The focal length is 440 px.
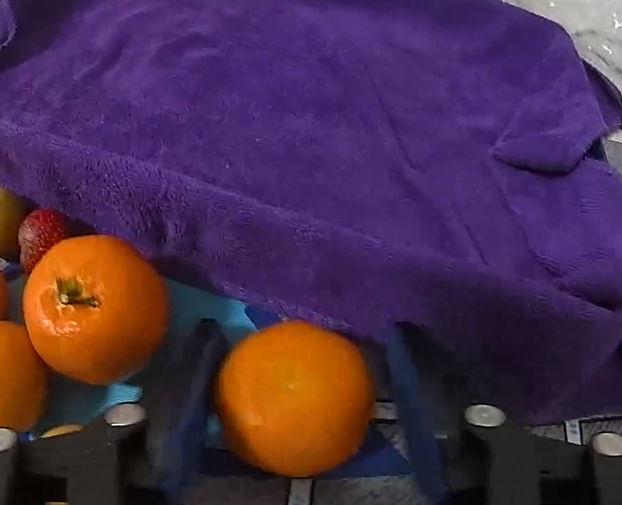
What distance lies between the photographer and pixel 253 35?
0.705ft

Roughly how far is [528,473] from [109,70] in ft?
0.747

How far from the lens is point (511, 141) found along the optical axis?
0.172 metres

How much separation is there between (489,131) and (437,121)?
0.025 m

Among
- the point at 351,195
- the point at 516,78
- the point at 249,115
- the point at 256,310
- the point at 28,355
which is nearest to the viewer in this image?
the point at 28,355

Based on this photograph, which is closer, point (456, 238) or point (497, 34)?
point (456, 238)

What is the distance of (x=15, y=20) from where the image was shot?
180 mm

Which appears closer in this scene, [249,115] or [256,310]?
[256,310]

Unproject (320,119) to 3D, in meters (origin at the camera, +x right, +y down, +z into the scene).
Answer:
(0.004, -0.056, 0.179)

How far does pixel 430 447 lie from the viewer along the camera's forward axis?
73 mm

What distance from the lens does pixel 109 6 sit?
0.752 feet

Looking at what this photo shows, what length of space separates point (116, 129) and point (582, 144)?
193 millimetres

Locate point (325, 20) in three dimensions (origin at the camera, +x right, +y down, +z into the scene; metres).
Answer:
(0.009, -0.135, 0.229)

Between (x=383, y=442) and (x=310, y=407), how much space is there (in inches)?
1.44

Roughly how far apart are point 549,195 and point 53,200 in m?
0.184

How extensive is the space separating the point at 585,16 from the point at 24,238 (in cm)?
39.4

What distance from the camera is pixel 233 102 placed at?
0.593 ft

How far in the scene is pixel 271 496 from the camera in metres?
0.104

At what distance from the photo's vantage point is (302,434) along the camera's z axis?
0.090 m

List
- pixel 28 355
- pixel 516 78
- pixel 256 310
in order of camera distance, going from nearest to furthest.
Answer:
1. pixel 28 355
2. pixel 256 310
3. pixel 516 78

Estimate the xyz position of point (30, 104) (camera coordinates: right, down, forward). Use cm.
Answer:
(-13.5, -6.9, 17.1)

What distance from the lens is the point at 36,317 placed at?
95 millimetres

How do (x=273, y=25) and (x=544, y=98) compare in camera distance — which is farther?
(x=273, y=25)
